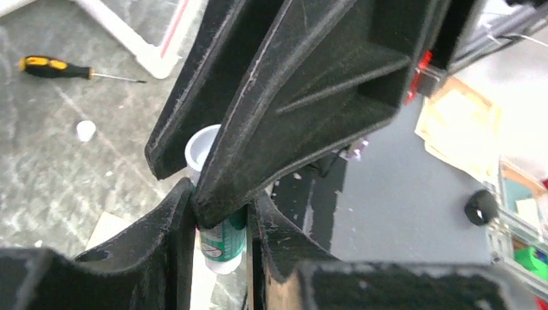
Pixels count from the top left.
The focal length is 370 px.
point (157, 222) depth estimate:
9.5 centimeters
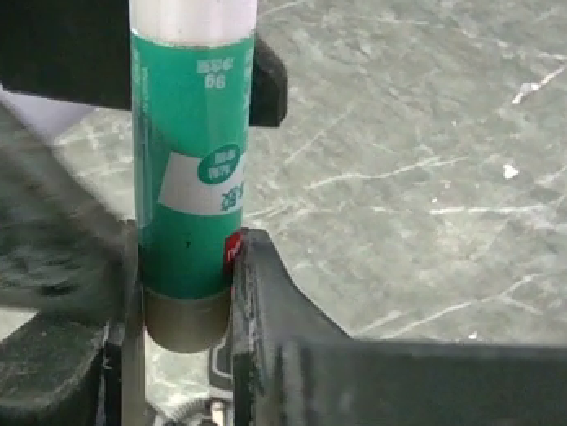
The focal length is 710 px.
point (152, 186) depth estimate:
11.4 centimeters
